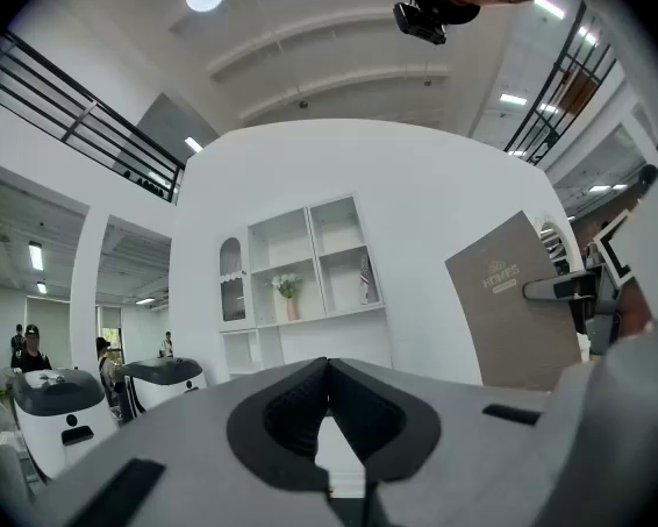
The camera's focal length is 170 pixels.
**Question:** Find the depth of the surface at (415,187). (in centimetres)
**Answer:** 112.9 centimetres from the camera.

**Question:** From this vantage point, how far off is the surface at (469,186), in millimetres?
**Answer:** The camera is 1047 millimetres from the surface at (469,186).

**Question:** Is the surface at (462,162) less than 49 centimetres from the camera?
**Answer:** no

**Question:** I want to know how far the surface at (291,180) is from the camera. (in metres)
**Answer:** Its depth is about 1.362 metres.

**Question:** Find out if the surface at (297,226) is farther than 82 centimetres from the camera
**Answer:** yes

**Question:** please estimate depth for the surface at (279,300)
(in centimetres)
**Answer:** The camera is 113.6 centimetres from the surface at (279,300).

